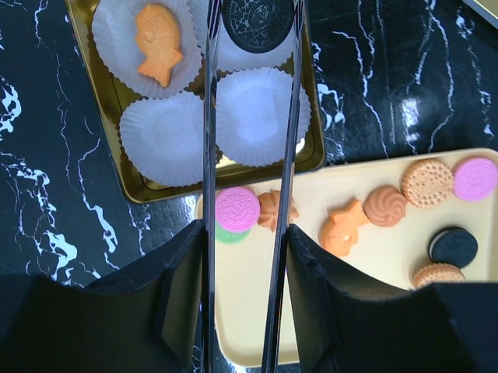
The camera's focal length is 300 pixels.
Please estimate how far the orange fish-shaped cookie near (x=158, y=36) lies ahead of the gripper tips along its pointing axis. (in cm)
about 16.8 centimeters
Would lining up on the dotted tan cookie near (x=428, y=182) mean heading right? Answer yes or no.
yes
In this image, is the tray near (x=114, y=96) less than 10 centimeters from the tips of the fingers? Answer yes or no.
no
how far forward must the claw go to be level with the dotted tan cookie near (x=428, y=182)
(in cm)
about 11.1 centimeters
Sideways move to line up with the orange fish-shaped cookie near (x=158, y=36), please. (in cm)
left 7.3 centimeters
